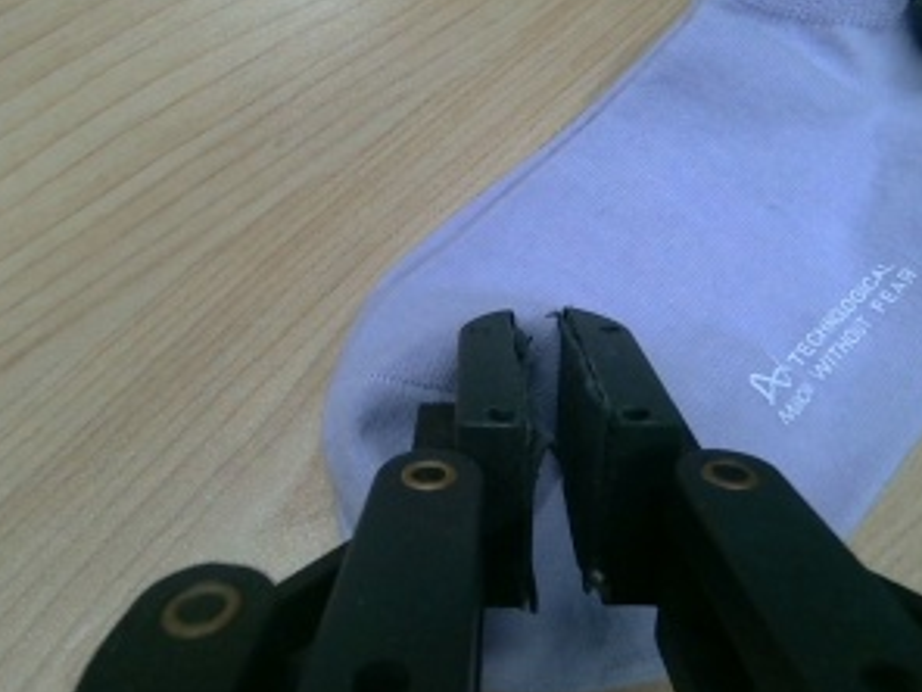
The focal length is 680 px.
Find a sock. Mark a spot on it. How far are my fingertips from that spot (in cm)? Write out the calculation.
Where the fingertips would meet: pixel (528, 342), depth ~ 11.2 cm
Sock: pixel (805, 201), depth ~ 12.6 cm
Ahead = object depth - fingertip depth = 12.6 - 11.2 = 1.4 cm
Right of the fingertips ~ 5.3 cm
Down from the fingertips ~ -2.6 cm
Distance = sqrt(ahead**2 + right**2 + down**2) = sqrt(1.4**2 + 5.3**2 + (-2.6)**2) = 6.1 cm
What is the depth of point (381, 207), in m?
0.14
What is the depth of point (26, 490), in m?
0.11
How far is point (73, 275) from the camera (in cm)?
12.6
